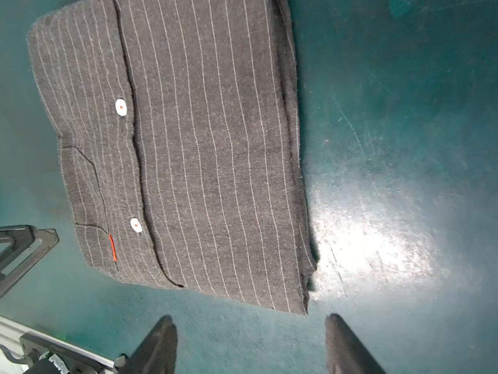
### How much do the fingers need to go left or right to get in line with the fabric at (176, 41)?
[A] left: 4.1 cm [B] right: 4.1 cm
A

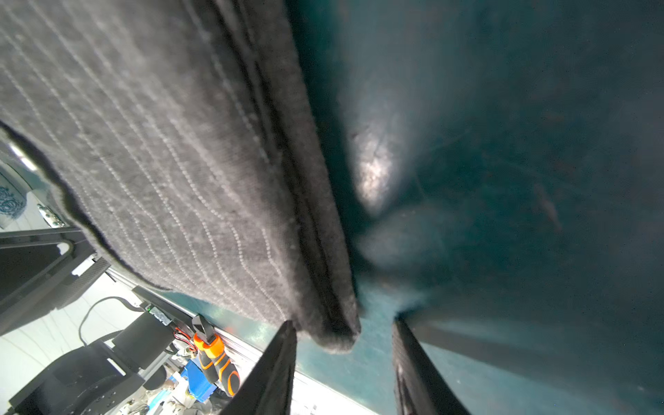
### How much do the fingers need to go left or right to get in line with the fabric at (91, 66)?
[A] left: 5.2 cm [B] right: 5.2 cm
A

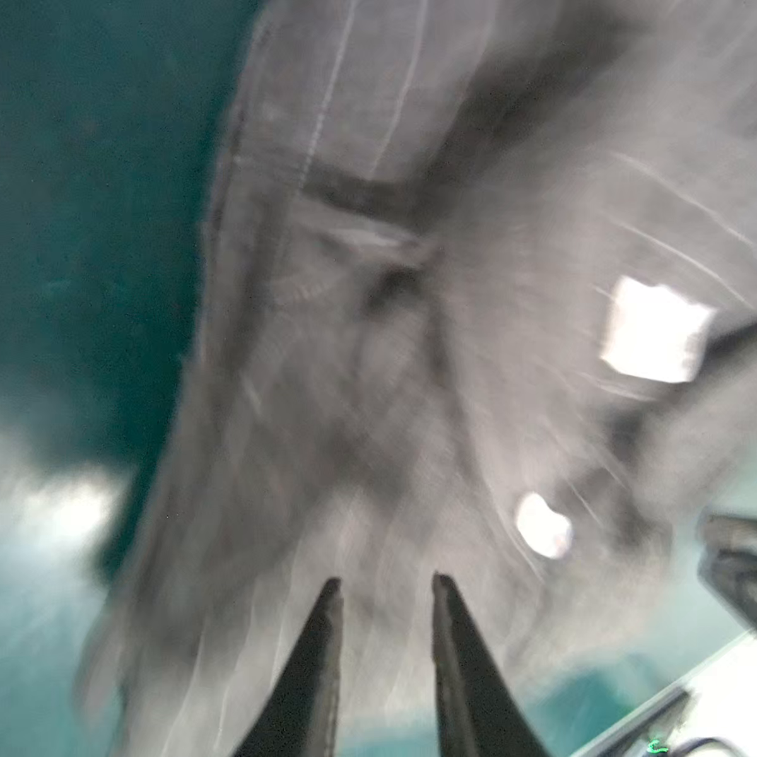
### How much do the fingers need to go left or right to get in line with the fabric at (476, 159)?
right: 2.0 cm

